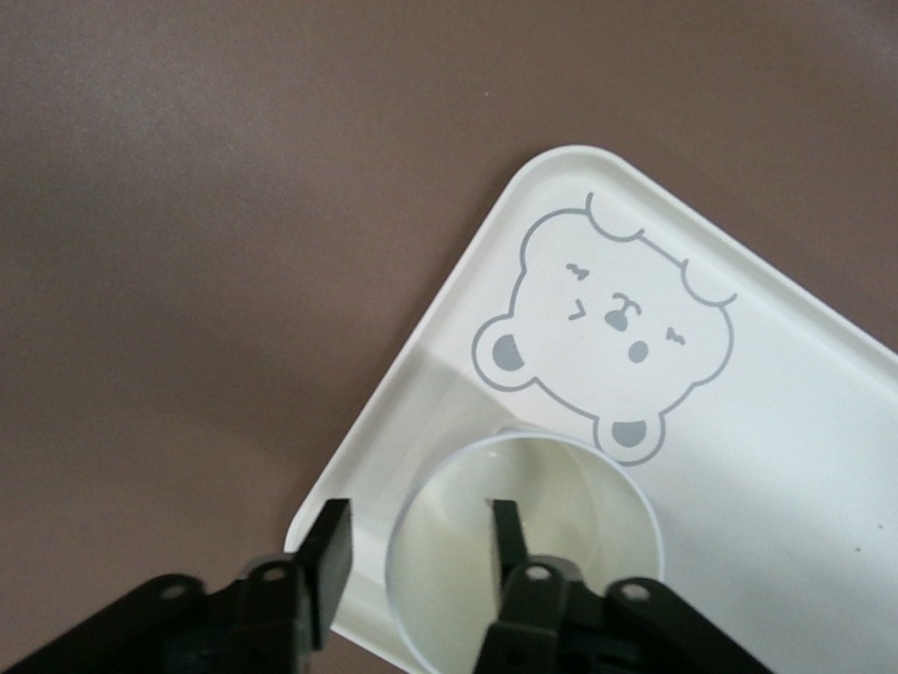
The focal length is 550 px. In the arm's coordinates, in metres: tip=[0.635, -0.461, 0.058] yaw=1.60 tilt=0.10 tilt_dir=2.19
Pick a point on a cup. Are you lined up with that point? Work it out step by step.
Cup: pixel (578, 513)
Where the gripper would land: (416, 500)
Offset right in the picture ≈ 0.062 m
Offset up in the picture ≈ -0.006 m
Picture right, in the arm's axes = (cos(yaw), sin(yaw)) = (cos(1.60), sin(1.60)) = (-0.029, 1.000)
Picture up, in the arm's axes = (-sin(yaw), cos(yaw)) = (-1.000, -0.029)
Move = offset right × picture right + offset up × picture up = 0.062 × (-0.029, 1.000) + (-0.006) × (-1.000, -0.029) = (0.004, 0.062) m
Target = tip + move = (0.635, -0.461) + (0.004, 0.062) = (0.639, -0.399) m
Distance to move = √(0.004² + 0.062²) = 0.062 m
Lined up (within 0.02 m)? 0.062 ≥ 0.02, so no
